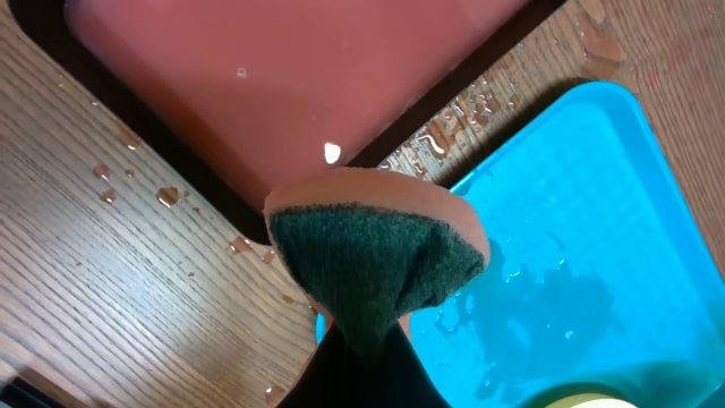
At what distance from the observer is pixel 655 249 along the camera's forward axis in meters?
0.328

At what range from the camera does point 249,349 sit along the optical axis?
0.282 m

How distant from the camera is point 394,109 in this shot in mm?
248

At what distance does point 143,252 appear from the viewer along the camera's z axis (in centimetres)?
24.7

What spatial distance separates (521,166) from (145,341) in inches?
12.12

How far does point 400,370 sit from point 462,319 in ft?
0.859

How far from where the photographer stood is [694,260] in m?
0.332

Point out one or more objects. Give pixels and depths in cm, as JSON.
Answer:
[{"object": "green-and-orange sponge", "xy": [380, 255], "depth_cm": 7.5}]

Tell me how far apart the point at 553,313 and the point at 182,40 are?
1.155 ft

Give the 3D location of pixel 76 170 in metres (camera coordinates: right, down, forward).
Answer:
(-0.179, -0.022, 0.227)

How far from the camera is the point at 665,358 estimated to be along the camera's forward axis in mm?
367

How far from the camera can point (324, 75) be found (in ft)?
0.766

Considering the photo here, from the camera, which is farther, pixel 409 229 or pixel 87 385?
pixel 87 385

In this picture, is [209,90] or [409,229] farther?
[209,90]

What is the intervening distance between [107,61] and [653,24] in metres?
0.375

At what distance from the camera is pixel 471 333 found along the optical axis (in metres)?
0.313

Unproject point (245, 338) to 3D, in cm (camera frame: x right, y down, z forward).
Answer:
(-9.0, 10.1, 27.9)

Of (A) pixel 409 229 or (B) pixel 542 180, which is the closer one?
(A) pixel 409 229
